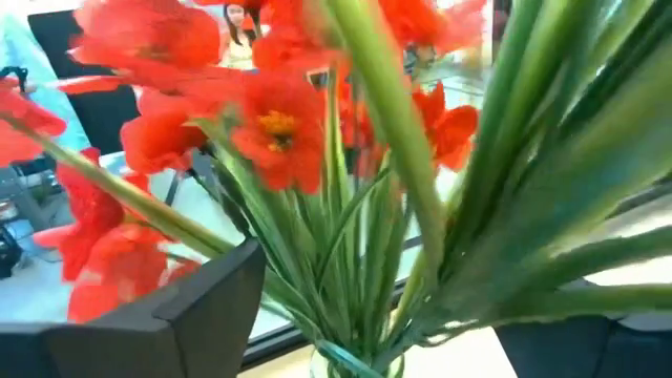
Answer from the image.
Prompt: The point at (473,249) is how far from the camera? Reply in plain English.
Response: Roughly 8.9cm.

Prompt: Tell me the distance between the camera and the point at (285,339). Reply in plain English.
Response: It's 34.3cm away.

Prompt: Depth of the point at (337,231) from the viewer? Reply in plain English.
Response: 11.8cm from the camera.

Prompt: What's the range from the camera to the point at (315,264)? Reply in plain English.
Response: The camera is 11.8cm from the point at (315,264).

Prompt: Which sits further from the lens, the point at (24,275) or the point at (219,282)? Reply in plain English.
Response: It's the point at (24,275).

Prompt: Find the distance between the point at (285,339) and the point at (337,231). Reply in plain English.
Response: Best guess: 26.9cm.

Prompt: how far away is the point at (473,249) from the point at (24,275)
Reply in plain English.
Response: Straight line: 291.7cm.

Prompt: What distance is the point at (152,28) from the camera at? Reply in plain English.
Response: Close to 9.3cm.

